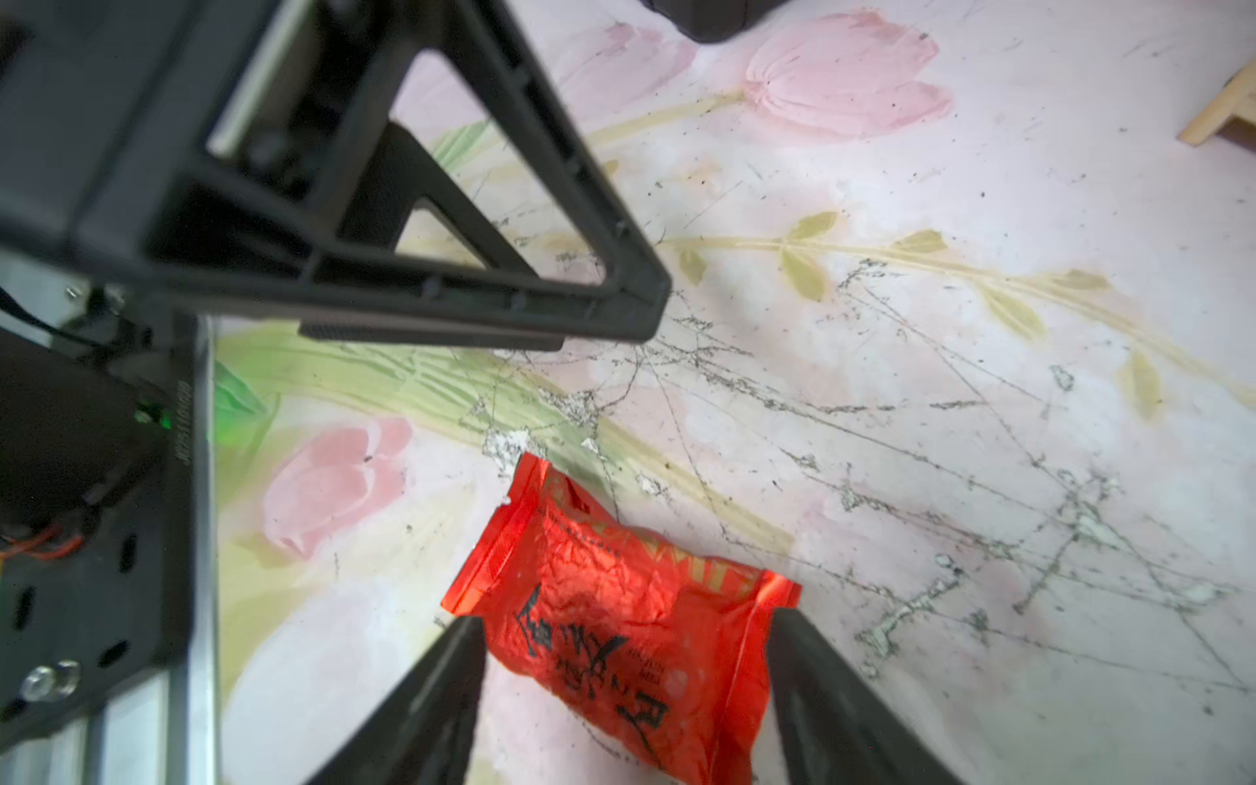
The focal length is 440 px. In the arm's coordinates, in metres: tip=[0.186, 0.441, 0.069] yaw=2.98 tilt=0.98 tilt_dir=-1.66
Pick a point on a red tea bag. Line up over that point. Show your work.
Red tea bag: pixel (611, 577)
Where the gripper would land: (634, 637)
Offset right in the picture: about -0.005 m
Offset up in the picture: about 0.013 m
Picture right, in the arm's axes = (cos(yaw), sin(yaw)) = (cos(2.98), sin(2.98)) = (-0.987, 0.161)
Picture up, in the arm's axes = (-sin(yaw), cos(yaw)) = (-0.161, -0.987)
Move = offset right * picture right + offset up * picture up = -0.005 * (-0.987, 0.161) + 0.013 * (-0.161, -0.987) = (0.003, -0.014) m
New position = tip + move = (0.186, 0.441) + (0.003, -0.014) = (0.189, 0.427) m
Length of the move = sqrt(0.003^2 + (-0.014)^2) = 0.014 m
Lined up to begin with (within 0.02 m)? 0.014 < 0.02, so yes
